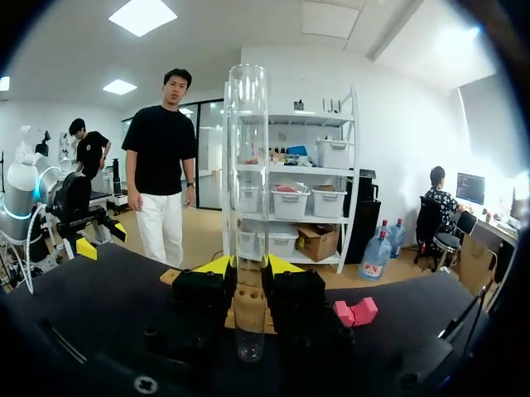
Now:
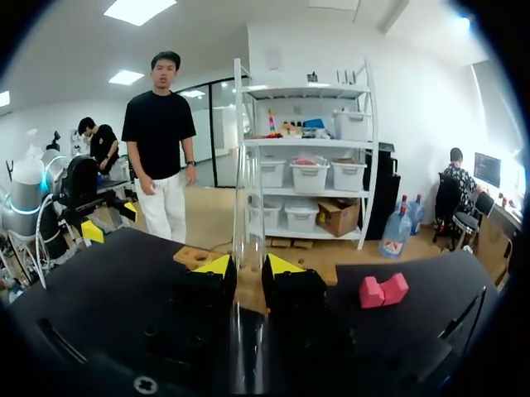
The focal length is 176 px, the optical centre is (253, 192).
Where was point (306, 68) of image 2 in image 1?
[294, 95]
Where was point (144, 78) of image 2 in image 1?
[137, 90]
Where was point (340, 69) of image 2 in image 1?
[327, 97]
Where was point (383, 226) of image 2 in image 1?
[362, 250]
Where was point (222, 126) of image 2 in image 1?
[207, 147]
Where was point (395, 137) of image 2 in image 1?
[377, 164]
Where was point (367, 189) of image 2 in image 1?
[346, 216]
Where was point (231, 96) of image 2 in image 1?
[219, 117]
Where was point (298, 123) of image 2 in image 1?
[282, 150]
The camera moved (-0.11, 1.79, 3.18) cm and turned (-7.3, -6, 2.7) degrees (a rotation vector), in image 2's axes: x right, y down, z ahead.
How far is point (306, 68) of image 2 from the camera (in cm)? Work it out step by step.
Match in image 1: (294, 95)
Lens distortion: too large to triangulate
Depth ≈ 146.0 cm
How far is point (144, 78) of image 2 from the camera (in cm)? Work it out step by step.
Match in image 1: (137, 90)
Lens distortion: too large to triangulate
Depth ≈ 275.9 cm
